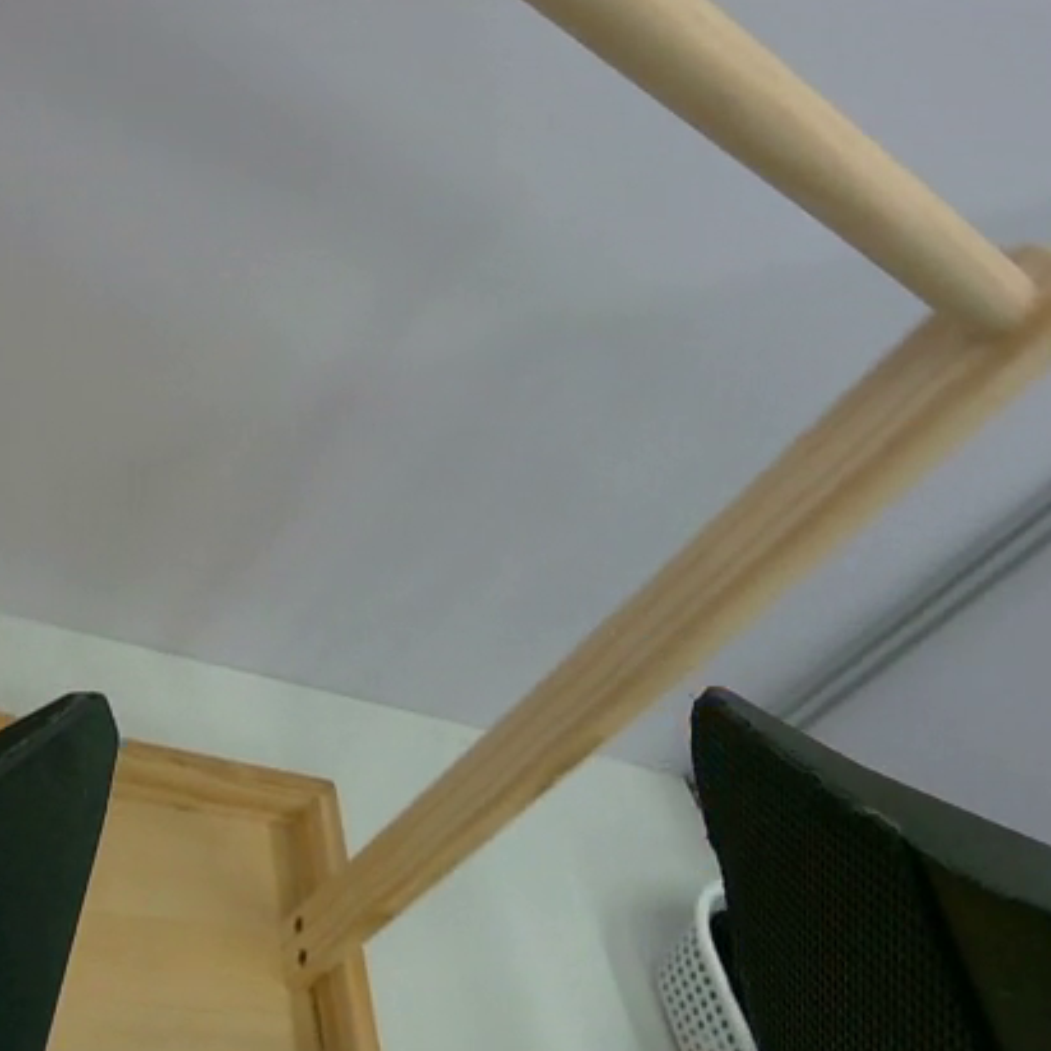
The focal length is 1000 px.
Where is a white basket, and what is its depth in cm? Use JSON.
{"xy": [697, 998], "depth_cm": 80.8}
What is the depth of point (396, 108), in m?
0.53
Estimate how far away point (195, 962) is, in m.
0.63
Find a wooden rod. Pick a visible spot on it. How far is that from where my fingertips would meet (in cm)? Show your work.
Where the fingertips would meet: pixel (392, 714), depth ≈ 14.9 cm
Wooden rod: pixel (947, 378), depth ≈ 39.2 cm
Ahead = object depth − fingertip depth = 39.2 − 14.9 = 24.3 cm
Right of the fingertips ≈ 22.2 cm
Down from the fingertips ≈ -10.1 cm
Total distance = √(ahead² + right² + down²) = √(24.3² + 22.2² + (-10.1)²) = 34.4 cm
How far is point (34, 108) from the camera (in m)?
0.50
